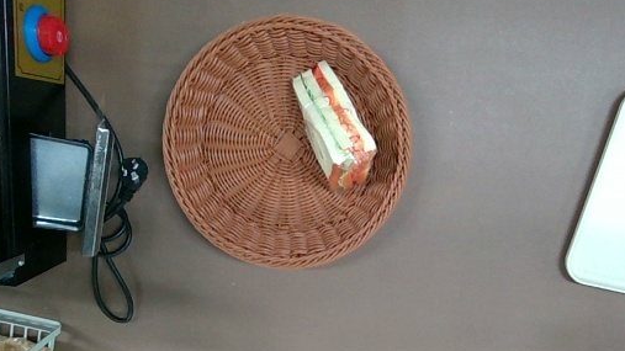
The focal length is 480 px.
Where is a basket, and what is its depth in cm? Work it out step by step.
Position in the image: (232, 175)
Edge pixels: (287, 15), (287, 267)
Span in pixels = 267 - 15 = 252 px
True span ≈ 29.5 cm
Distance from the camera = focal length · true span / span in pixels = 480 · 29.5 / 252 = 56.2 cm
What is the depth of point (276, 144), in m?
0.602
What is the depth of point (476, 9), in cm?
58.0
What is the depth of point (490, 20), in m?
0.582
